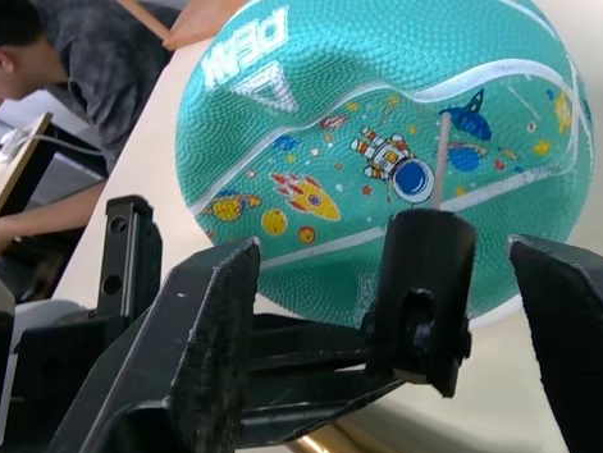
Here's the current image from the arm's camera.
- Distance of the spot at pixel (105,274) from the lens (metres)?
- 0.160 m
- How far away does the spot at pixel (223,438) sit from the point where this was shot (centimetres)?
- 7.4 cm
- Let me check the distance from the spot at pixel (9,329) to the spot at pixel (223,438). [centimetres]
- 8.4 cm
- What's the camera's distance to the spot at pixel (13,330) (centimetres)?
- 13.3 cm
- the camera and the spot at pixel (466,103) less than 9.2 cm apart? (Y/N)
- N
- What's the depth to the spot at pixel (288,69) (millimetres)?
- 168 mm
